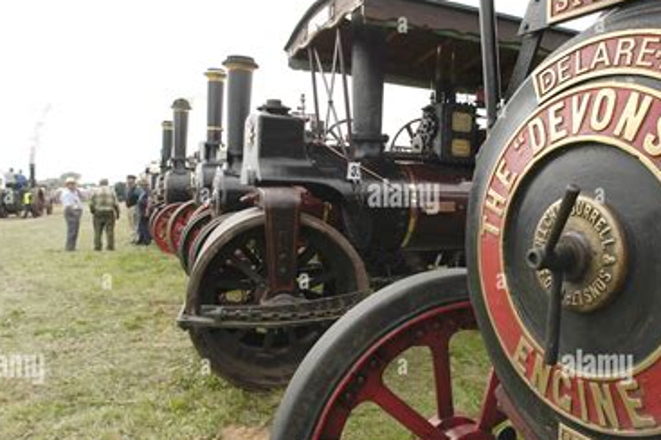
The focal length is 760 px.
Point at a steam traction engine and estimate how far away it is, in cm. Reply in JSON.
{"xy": [337, 181], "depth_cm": 475.5}
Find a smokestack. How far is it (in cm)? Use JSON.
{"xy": [368, 91], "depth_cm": 489.4}
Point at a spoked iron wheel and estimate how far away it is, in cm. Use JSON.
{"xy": [370, 388], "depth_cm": 226.0}
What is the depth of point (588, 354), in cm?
175.2
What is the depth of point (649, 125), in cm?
165.9
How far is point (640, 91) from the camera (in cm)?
167.7
